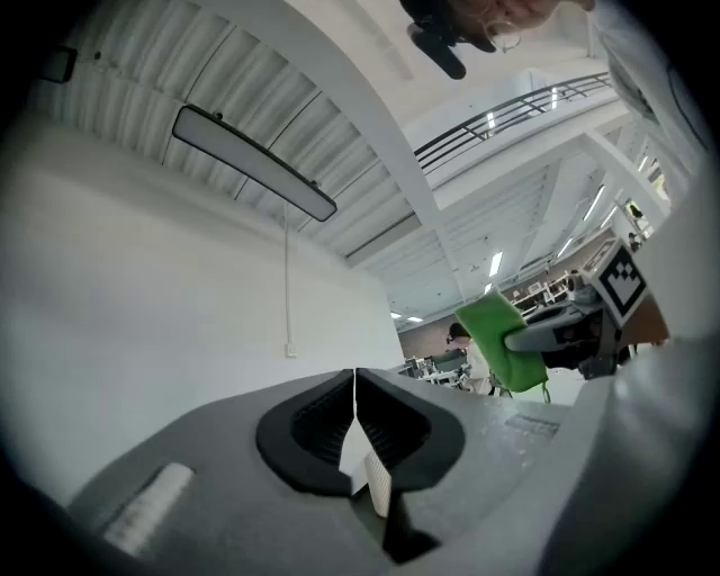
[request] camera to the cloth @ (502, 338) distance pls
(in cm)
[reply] Around 17.3 centimeters.
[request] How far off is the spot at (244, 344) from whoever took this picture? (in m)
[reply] Looks like 0.890 meters.
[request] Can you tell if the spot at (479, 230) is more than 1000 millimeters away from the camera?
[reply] Yes.
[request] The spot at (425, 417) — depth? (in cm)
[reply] Its depth is about 5.4 centimeters.
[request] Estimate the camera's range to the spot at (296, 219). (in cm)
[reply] About 165.3 centimeters from the camera.
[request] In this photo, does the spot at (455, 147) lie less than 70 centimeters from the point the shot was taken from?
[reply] No.
